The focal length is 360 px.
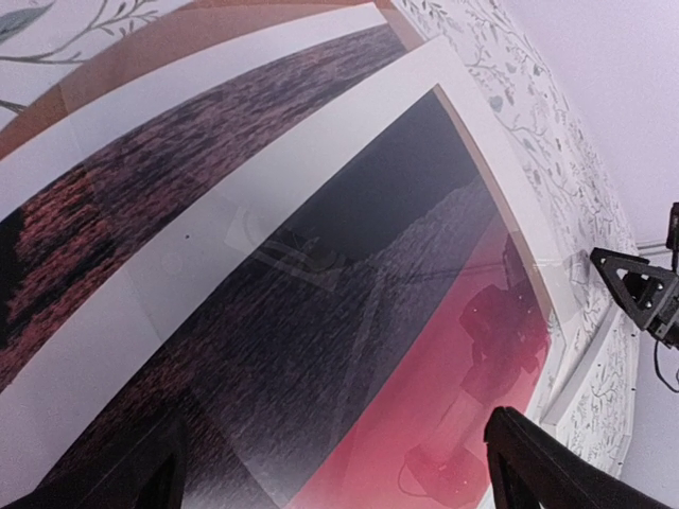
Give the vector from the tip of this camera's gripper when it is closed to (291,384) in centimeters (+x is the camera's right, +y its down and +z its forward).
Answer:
(-1.6, -0.4, 2.8)

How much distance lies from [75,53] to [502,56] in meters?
0.337

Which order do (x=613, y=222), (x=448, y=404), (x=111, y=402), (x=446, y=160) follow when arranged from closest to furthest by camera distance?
(x=111, y=402)
(x=448, y=404)
(x=446, y=160)
(x=613, y=222)

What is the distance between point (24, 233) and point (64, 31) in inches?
2.90

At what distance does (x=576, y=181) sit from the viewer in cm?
36.4

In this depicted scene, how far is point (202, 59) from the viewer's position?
11.7 cm

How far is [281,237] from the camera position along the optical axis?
12.7 cm

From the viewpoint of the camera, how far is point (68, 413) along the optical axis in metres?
0.078

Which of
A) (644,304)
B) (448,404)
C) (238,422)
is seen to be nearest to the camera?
(238,422)

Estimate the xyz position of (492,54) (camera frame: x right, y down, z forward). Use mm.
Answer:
(141, -176, 273)

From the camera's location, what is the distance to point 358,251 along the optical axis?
147mm

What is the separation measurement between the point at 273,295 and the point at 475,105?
19.7 cm

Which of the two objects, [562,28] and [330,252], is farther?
[562,28]

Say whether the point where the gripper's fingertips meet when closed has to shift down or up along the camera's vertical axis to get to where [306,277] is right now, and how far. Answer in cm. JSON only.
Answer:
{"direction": "up", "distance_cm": 4.2}

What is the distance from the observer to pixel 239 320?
0.114 m

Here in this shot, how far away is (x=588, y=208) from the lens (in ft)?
1.246

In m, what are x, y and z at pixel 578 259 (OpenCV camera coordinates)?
(0.258, 0.011, 0.326)

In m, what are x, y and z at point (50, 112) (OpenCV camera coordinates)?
(-0.091, -0.043, 0.084)

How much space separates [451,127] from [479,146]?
0.099 ft

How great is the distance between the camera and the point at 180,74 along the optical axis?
0.367ft

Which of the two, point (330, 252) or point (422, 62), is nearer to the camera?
point (330, 252)

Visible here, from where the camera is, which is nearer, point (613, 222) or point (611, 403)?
point (611, 403)

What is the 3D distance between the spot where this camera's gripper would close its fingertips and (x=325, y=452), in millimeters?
41

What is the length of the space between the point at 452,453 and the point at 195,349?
147mm

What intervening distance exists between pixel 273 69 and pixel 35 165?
9.7cm

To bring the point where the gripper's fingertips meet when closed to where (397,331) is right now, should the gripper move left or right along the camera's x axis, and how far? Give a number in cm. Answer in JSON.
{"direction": "right", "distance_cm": 2.6}

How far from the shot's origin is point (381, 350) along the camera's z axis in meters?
0.147
